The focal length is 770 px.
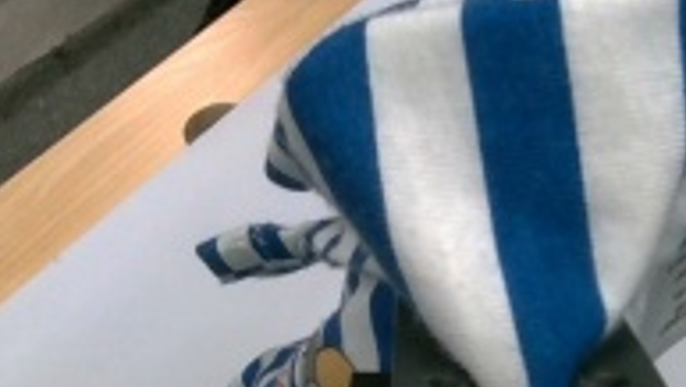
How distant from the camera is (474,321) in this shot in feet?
0.269

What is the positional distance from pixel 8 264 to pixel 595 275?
1.550ft

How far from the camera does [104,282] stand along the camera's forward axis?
17.90 inches

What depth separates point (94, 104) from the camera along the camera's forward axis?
1.505m

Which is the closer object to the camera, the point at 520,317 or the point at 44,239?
the point at 520,317

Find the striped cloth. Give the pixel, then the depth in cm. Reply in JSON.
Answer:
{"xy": [527, 218], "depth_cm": 8.2}

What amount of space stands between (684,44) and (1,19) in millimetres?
1784

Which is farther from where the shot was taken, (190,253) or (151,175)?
(151,175)

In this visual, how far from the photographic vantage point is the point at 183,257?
1.511 ft

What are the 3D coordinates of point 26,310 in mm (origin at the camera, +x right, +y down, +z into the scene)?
(-177, 67, 446)

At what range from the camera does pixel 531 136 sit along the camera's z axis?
0.263 feet

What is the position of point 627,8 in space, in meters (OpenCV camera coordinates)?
(0.028, -0.018, 0.076)

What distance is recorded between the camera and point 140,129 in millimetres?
559

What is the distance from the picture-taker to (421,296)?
0.279 ft

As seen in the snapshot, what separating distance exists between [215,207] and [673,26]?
1.384 ft

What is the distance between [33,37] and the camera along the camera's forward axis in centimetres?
162.8

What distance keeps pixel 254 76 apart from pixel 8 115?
42.43 inches

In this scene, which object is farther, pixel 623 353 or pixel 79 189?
pixel 79 189
